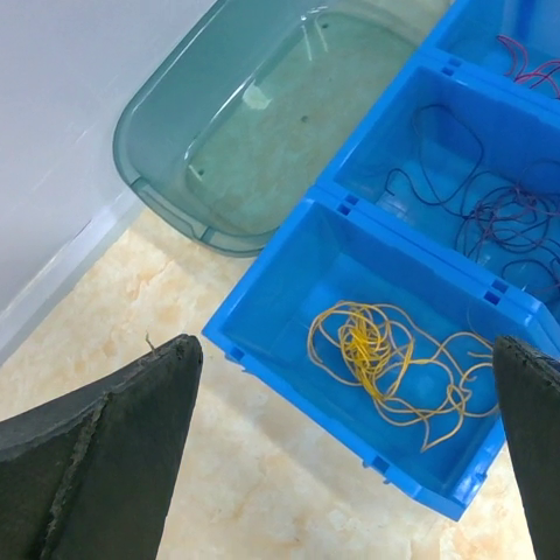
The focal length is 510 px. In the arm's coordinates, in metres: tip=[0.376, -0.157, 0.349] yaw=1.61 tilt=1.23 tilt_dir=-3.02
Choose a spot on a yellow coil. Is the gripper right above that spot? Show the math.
Yellow coil: pixel (378, 356)
Where the gripper would land: (429, 423)
Gap right in the image ~ -0.042 m
Gap up in the image ~ 0.059 m
Image right, in the arm's axes = (cos(yaw), sin(yaw)) = (cos(1.61), sin(1.61)) = (-0.039, 0.999)
Image up, in the arm's axes = (-sin(yaw), cos(yaw)) = (-0.999, -0.039)
Move = gap right * image right + gap up * image up = -0.042 * (-0.039, 0.999) + 0.059 * (-0.999, -0.039) = (-0.057, -0.044) m
New position = tip + move = (0.376, -0.157) + (-0.057, -0.044) = (0.319, -0.201) m
Distance to move = sqrt((-0.057)**2 + (-0.044)**2) = 0.072 m
Lined up (within 0.02 m)? 0.072 >= 0.02, so no
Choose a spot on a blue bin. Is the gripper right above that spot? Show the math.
Blue bin: pixel (334, 259)
Where the gripper would land: (429, 423)
Gap right in the image ~ -0.085 m
Gap up in the image ~ 0.159 m
Image right, in the arm's axes = (cos(yaw), sin(yaw)) = (cos(1.61), sin(1.61)) = (-0.039, 0.999)
Image up, in the arm's axes = (-sin(yaw), cos(yaw)) = (-0.999, -0.039)
Move = gap right * image right + gap up * image up = -0.085 * (-0.039, 0.999) + 0.159 * (-0.999, -0.039) = (-0.156, -0.091) m
New position = tip + move = (0.376, -0.157) + (-0.156, -0.091) = (0.220, -0.248) m
Distance to move = sqrt((-0.156)**2 + (-0.091)**2) = 0.181 m
Lined up (within 0.02 m)? 0.181 >= 0.02, so no
